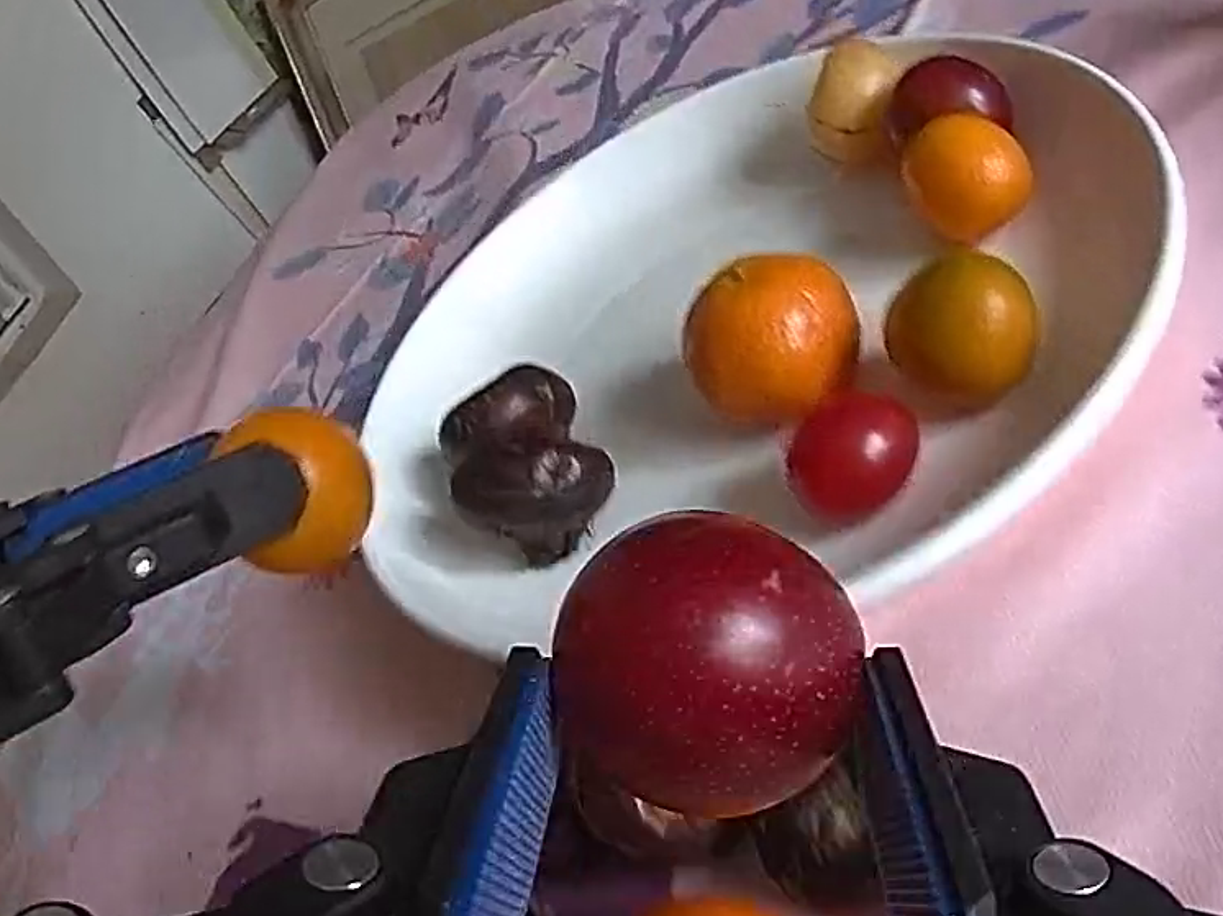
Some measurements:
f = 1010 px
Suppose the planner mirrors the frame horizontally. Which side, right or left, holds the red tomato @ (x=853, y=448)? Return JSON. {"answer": "left"}
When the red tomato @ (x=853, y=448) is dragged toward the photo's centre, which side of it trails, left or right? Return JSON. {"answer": "right"}
